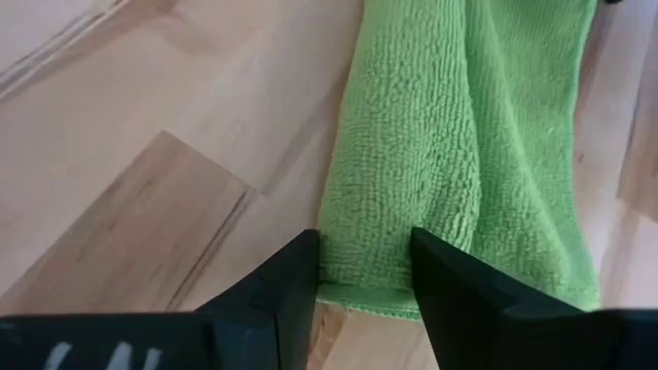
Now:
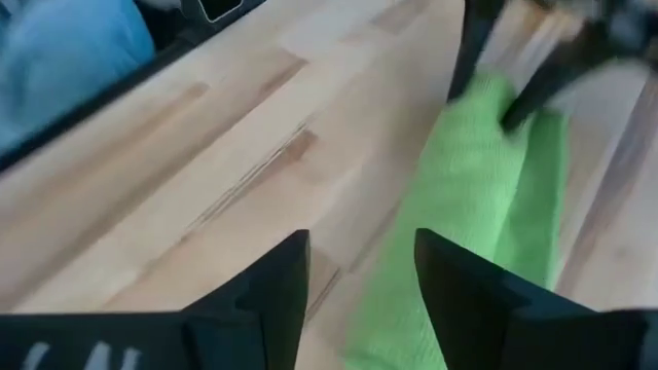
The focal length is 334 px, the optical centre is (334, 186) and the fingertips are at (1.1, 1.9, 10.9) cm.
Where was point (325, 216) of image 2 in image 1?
[215, 105]
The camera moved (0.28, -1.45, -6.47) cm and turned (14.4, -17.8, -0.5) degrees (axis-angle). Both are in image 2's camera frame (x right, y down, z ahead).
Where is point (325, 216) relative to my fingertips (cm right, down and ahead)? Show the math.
Same point in image 1: (215, 105)
Lens distortion: small
Without the rotation = (215, 105) rotated by (-14.4, 17.8, 0.5) degrees = (326, 193)
Parallax in y = 193 - 216 = -23 px
Pixels from centre = 193 - 186 = 7 px
Depth = (focal length * move down - pixels from centre * move ahead) / parallax = (334 * (-1.45) - 7 * (-6.47)) / (-23) = (-484.3 - (-45.29)) / (-23) = -439.01 / (-23) = 19.1 cm
Right of the camera = (x - centre x) * depth / focal length = (325 - 334) * 19.1 / 334 = -0.5 cm
Down from the camera = (y - centre y) * depth / focal length = (216 - 186) * 19.1 / 334 = 1.7 cm
Offset = (right, down, depth) - fingertips = (-0.5, 1.7, 19.1) - (1.1, 1.9, 10.9) = (-1.6, -0.2, 8.2) cm
Would the fingertips close on that exact spot? no
